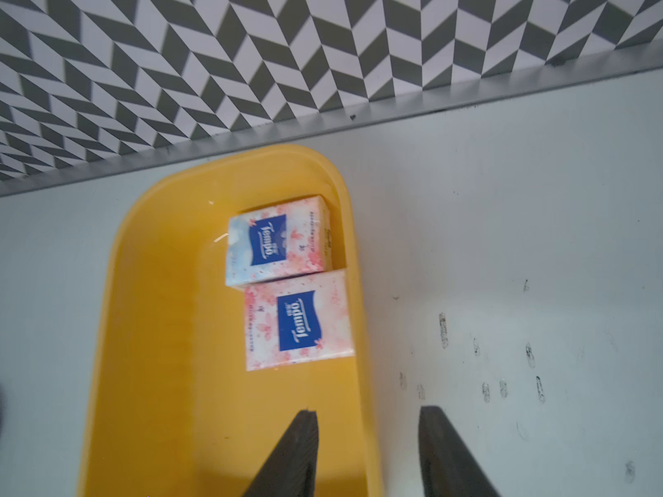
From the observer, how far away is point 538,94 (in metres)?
0.22

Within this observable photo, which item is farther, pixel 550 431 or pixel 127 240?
pixel 127 240

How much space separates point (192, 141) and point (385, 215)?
0.22 m

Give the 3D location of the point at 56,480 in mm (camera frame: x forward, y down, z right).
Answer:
(233, 179, -227)

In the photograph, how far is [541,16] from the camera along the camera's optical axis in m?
0.19

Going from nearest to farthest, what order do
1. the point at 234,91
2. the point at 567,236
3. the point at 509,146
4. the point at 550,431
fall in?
the point at 550,431 < the point at 567,236 < the point at 509,146 < the point at 234,91

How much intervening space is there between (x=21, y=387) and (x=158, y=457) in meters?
0.21

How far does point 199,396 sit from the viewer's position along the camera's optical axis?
0.667 ft

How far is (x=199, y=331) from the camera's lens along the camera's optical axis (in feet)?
0.71

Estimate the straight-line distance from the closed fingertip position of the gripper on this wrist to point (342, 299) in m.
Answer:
0.09

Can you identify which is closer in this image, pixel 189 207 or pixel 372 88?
pixel 189 207

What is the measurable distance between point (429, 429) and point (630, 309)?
18.4cm

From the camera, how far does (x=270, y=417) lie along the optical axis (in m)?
0.19

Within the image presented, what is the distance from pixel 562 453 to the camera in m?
0.15

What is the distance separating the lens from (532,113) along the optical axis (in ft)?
0.70

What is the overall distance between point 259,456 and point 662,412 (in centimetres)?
23.9

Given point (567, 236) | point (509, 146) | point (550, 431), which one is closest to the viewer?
point (550, 431)

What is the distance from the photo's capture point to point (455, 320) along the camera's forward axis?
185 millimetres

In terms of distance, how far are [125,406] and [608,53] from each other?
39.3 centimetres

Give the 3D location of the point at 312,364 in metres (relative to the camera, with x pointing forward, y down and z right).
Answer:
(0.191, 0.075, -0.012)

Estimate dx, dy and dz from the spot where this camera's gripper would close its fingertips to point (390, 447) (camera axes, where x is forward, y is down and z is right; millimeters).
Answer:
(80, 65, 30)

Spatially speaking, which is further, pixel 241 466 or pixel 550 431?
pixel 241 466

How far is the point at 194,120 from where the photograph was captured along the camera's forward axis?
281 millimetres

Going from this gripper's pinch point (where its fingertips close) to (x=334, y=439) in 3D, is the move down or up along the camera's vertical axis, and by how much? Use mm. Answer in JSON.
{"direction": "down", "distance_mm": 60}

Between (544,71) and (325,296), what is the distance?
0.761 feet

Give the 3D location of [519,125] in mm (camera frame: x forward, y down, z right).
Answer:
(213, -89, 146)

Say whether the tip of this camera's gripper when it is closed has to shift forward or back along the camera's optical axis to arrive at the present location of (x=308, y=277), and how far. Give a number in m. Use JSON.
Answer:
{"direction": "forward", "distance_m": 0.092}
